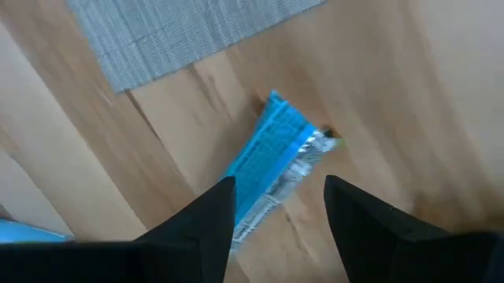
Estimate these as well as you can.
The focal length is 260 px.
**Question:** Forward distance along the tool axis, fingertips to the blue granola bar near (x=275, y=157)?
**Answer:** 0.011 meters.

